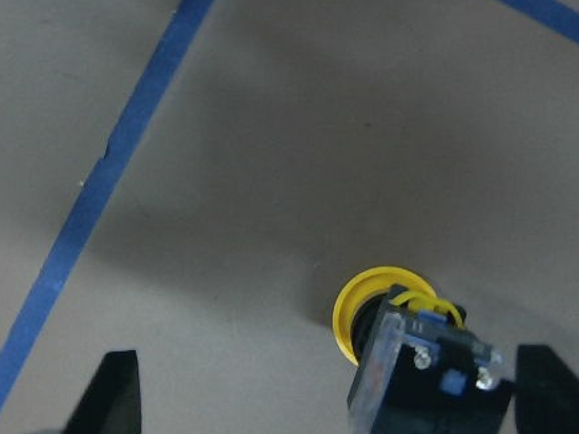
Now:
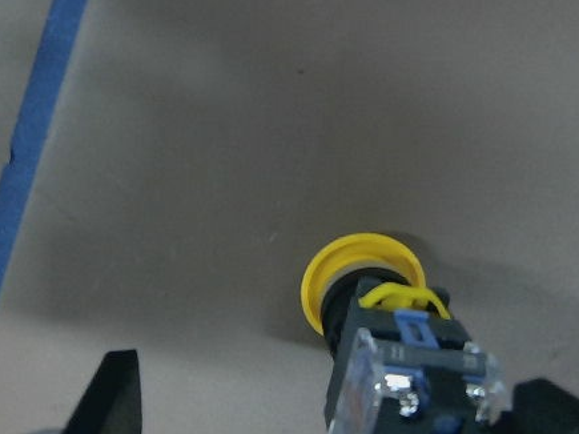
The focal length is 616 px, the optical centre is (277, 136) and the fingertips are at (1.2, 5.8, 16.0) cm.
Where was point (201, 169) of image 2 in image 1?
[267, 193]
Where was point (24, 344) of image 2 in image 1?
[88, 312]
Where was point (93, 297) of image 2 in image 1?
[154, 285]
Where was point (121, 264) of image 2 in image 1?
[183, 262]
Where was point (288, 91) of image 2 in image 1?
[354, 139]
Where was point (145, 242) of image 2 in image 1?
[207, 247]
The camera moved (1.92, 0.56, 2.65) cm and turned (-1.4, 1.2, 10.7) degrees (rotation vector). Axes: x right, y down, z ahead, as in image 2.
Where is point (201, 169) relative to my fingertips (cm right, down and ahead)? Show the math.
Match in image 1: (267, 193)
Lens distortion: small
Corrected for the turn = (267, 193) rotated by (1.4, -1.2, -10.7) degrees = (264, 180)
Shift in x = 264 − 201 = 63 px
Pixels from centre = 264 − 277 = -13 px
Depth = (focal length × move right − pixels from centre × move ahead) / shift = (616 × 1.92 − (-13) × 2.65) / 63 = (1182.72 − (-34.45)) / 63 = 1217.17 / 63 = 19.3 cm
Right of the camera = (x − centre x) × depth / focal length = (201 − 277) × 19.3 / 616 = -2.4 cm
Down from the camera = (y − centre y) × depth / focal length = (169 − 136) × 19.3 / 616 = 1.0 cm
From the fingertips = (right, down, depth) − fingertips = (-2.4, 1.0, 19.3) − (1.2, 5.8, 16.0) = (-3.6, -4.8, 3.3) cm
If I closed now, would that point be between the fingertips? no
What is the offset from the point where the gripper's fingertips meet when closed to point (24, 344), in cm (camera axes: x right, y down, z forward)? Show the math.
Match in image 1: (88, 312)
Lens distortion: small
Corrected for the turn = (88, 312) rotated by (1.4, -1.2, -10.7) degrees = (110, 330)
Shift in x = 110 − 24 = 86 px
Pixels from centre = 110 − 277 = -167 px
Depth = (focal length × move right − pixels from centre × move ahead) / shift = (616 × 1.92 − (-167) × 2.65) / 86 = (1182.72 − (-442.55)) / 86 = 1625.27 / 86 = 18.9 cm
Right of the camera = (x − centre x) × depth / focal length = (24 − 277) × 18.9 / 616 = -7.8 cm
Down from the camera = (y − centre y) × depth / focal length = (344 − 136) × 18.9 / 616 = 6.4 cm
From the fingertips = (right, down, depth) − fingertips = (-7.8, 6.4, 18.9) − (1.2, 5.8, 16.0) = (-9.0, 0.6, 2.9) cm
If I closed now, would that point be between the fingertips? no
